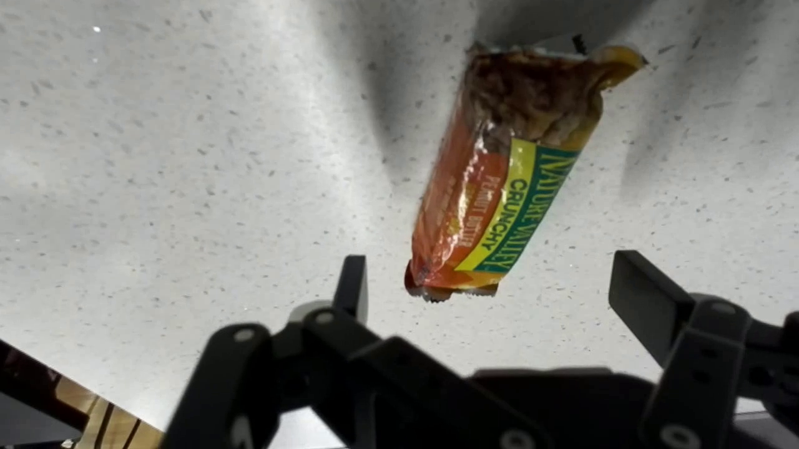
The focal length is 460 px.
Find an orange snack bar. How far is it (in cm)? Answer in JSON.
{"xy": [528, 103], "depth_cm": 13.2}
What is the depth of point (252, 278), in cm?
23.1
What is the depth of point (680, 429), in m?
0.070
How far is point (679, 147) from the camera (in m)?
0.175
